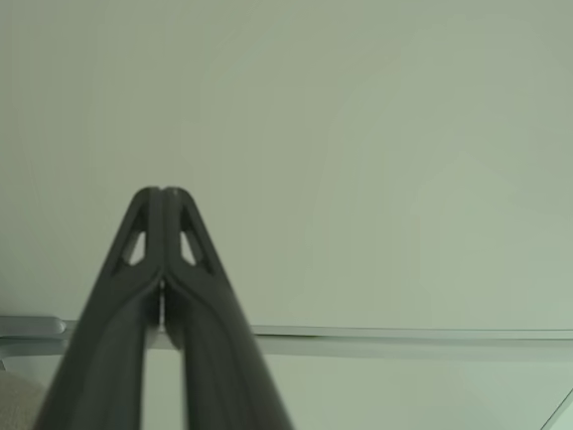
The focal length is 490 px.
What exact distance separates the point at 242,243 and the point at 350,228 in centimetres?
15.6

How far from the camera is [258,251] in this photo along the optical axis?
0.770 meters

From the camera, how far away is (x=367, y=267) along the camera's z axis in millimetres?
816

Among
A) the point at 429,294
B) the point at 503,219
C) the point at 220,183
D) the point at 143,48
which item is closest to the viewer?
the point at 143,48

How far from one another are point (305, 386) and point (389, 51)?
26.43 inches

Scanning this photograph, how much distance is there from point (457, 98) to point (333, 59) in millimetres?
157

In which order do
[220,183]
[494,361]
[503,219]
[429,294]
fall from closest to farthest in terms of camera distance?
[220,183]
[503,219]
[429,294]
[494,361]

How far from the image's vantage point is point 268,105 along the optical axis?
0.611m

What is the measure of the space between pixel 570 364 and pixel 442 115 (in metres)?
0.582

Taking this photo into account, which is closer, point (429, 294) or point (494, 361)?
point (429, 294)

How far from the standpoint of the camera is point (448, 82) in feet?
2.034

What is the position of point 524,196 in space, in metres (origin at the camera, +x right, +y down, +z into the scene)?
(0.307, -0.028, 0.742)

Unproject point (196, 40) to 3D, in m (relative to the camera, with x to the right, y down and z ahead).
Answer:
(-0.100, -0.204, 0.545)

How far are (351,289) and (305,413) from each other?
0.361 metres

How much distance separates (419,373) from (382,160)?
49.8 cm

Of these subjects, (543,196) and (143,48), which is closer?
(143,48)

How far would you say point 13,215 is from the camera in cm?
66.5

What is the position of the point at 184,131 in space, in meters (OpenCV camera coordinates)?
(-0.129, -0.109, 0.619)

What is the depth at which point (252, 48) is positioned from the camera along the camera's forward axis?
1.839 ft

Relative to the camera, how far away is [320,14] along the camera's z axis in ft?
1.796

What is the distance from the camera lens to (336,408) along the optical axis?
1.059 m

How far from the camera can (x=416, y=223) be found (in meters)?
0.765

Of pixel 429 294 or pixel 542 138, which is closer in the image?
pixel 542 138
